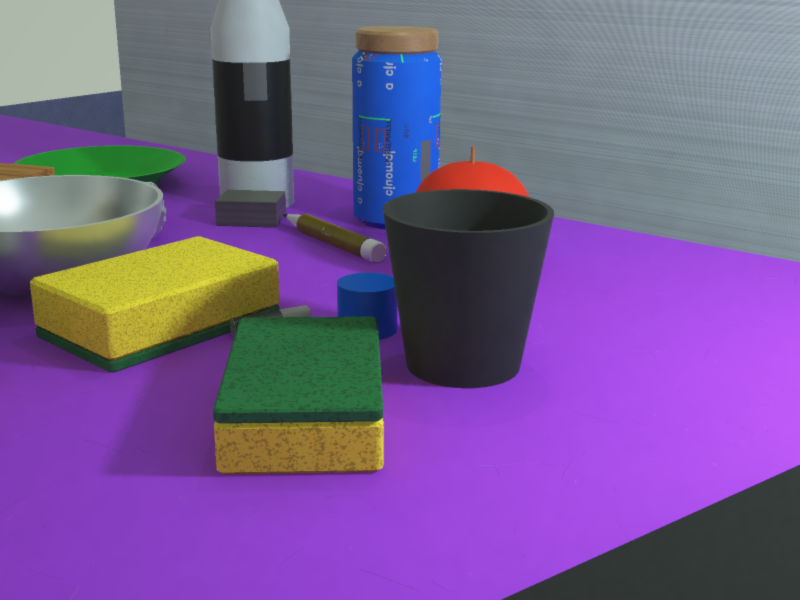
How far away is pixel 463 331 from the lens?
462 mm

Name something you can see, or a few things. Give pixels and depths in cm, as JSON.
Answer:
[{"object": "marker", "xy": [339, 237], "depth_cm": 68.1}, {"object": "bowl", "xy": [68, 210], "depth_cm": 66.7}]

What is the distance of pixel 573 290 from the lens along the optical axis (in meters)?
0.61

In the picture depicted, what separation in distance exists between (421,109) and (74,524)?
42.8 cm

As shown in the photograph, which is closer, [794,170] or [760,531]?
[760,531]

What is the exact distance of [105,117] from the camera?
508.1 centimetres

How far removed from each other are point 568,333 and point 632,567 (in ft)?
0.77

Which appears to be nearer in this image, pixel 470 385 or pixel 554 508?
pixel 554 508

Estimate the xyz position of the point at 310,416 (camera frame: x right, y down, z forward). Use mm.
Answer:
(-35, 46, 389)

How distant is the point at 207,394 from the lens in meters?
0.47

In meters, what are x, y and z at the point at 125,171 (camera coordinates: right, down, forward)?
(-0.247, -0.116, 0.896)

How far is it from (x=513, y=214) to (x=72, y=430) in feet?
0.77

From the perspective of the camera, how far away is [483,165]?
61.3 cm

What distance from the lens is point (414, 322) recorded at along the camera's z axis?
18.62 inches

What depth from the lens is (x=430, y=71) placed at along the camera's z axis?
2.307 ft

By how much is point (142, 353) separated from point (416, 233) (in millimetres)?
157

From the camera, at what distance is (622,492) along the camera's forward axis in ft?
1.27

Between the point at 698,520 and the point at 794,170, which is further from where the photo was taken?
the point at 794,170
